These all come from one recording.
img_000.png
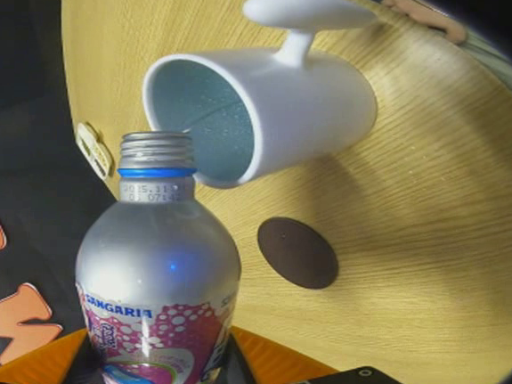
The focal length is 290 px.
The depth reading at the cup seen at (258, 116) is 8.6 cm.
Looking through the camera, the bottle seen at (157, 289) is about 8.0 cm away.
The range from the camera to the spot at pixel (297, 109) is 9.7 cm.
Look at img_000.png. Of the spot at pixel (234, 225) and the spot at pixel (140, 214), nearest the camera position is the spot at pixel (140, 214).
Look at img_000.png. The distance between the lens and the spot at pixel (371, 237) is 17.1 cm.
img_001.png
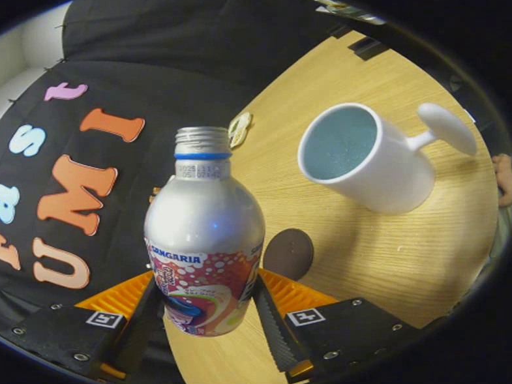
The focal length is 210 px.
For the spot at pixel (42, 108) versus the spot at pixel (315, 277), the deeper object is the spot at pixel (42, 108).
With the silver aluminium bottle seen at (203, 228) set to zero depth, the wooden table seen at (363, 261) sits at 6.3 cm.
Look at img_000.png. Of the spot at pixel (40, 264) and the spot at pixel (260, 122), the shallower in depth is the spot at pixel (260, 122).
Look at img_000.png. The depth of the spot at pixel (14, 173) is 46.7 cm.
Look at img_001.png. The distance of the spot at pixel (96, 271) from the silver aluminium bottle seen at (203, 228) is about 72.6 cm.
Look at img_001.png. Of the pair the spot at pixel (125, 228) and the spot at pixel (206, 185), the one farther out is the spot at pixel (125, 228).
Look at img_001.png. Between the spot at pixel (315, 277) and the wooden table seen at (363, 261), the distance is 5.4 cm.
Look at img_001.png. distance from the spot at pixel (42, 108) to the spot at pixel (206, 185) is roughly 85.1 cm
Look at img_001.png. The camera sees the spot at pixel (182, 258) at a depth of 8.6 cm.
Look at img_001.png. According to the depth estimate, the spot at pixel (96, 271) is 52.4 cm from the camera.
